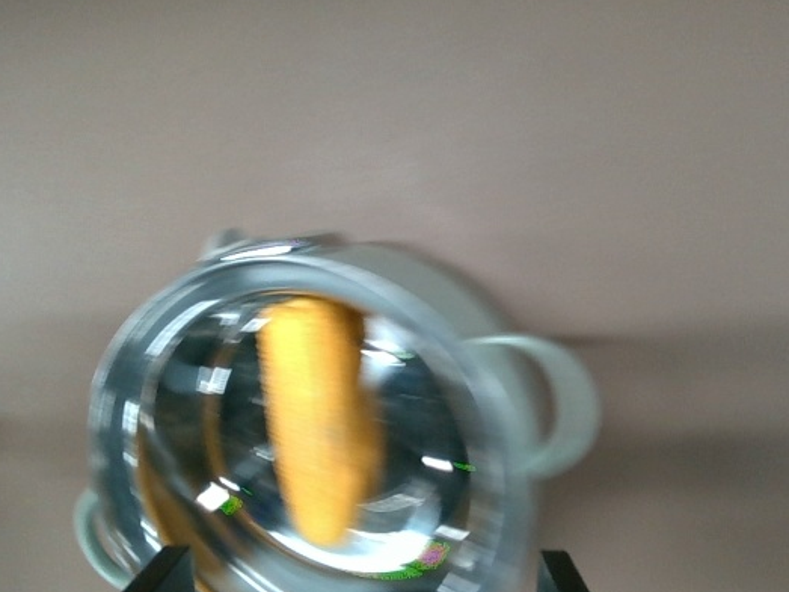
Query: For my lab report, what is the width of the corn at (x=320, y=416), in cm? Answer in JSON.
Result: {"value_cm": 6}
